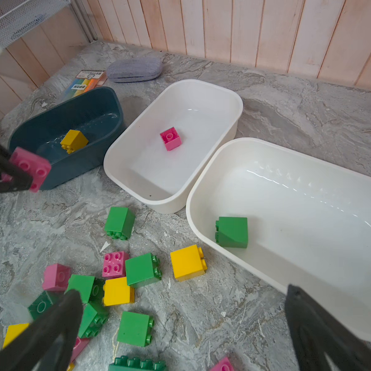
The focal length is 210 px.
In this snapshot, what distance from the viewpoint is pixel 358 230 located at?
0.282 meters

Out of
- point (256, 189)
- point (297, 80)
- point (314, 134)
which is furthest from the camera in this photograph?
point (297, 80)

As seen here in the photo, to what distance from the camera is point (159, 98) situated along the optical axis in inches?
15.64

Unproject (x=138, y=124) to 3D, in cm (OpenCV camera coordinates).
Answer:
(-8.8, -10.7, 38.1)

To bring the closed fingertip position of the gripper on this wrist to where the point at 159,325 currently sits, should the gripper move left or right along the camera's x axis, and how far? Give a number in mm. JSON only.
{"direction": "left", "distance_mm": 31}

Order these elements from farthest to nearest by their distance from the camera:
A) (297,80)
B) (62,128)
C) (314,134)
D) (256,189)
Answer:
(62,128), (297,80), (314,134), (256,189)

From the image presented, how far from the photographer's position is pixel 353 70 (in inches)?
16.50

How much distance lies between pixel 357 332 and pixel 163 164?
32.8cm

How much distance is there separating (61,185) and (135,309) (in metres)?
0.282

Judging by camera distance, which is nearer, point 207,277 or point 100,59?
point 207,277

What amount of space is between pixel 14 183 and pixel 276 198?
33.1 centimetres

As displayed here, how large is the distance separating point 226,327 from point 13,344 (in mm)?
253

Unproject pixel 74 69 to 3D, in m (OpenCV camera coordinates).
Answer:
(-0.364, -0.357, 0.658)

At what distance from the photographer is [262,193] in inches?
13.01

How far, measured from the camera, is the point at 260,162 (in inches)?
12.96

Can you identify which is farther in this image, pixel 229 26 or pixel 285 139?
pixel 229 26

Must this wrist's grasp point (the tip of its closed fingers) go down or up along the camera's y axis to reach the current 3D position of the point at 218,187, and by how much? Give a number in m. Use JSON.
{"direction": "up", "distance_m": 0.047}

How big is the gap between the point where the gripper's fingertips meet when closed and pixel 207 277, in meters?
0.213

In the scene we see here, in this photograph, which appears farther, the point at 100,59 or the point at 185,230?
the point at 100,59

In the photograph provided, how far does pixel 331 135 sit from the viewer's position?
365 millimetres

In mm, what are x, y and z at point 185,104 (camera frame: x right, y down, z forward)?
(-3, -163, 440)

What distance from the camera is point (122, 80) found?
21.54 inches

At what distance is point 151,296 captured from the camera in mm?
295

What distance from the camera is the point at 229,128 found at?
32.5cm

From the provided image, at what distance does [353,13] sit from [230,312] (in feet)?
1.646

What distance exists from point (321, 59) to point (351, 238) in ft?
1.164

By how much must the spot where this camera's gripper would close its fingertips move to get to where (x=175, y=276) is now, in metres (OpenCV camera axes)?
(-0.010, 0.062, 0.176)
